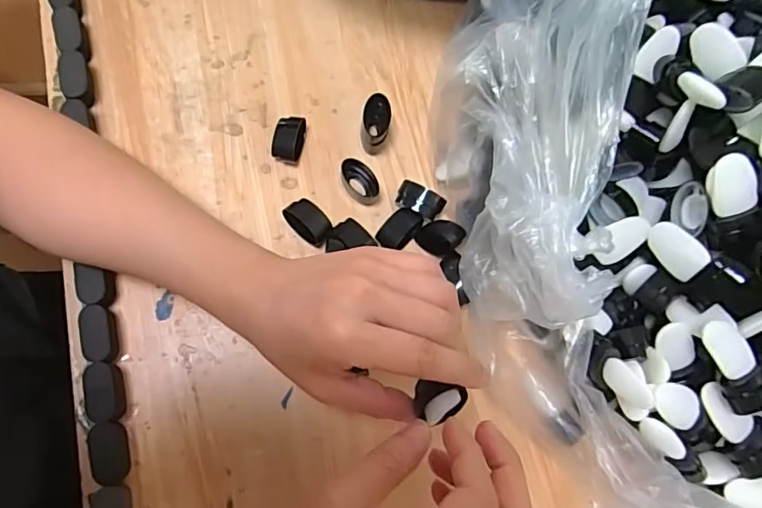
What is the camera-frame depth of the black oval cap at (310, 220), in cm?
35.2
